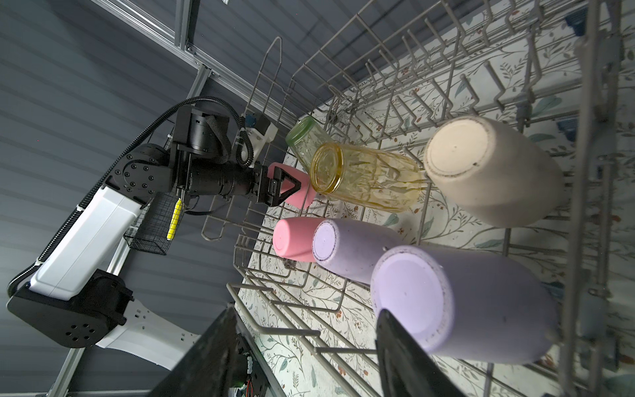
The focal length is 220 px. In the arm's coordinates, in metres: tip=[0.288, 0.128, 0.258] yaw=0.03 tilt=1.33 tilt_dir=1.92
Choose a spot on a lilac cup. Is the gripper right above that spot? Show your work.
Lilac cup: pixel (464, 302)
Where the gripper would land: (505, 359)
Offset right in the image ≈ 0.036 m (as if seen from straight overhead; perspective puts the point's pixel left of the landing spot)
Offset up in the image ≈ 0.012 m
Image right, in the arm's axes = (cos(yaw), sin(yaw)) = (cos(0.03), sin(0.03)) = (1.000, 0.030)
Image up, in the arm's axes = (-sin(yaw), cos(yaw)) = (-0.030, 1.000)
Move = offset right × image right + offset up × image up = 0.036 × (1.000, 0.030) + 0.012 × (-0.030, 1.000) = (0.036, 0.013) m
Goal = tip + move = (0.288, 0.128) + (0.036, 0.013) = (0.324, 0.141) m
Length of the move = √(0.036² + 0.013²) = 0.038 m
Lined up (within 0.02 m)? 0.038 ≥ 0.02, so no
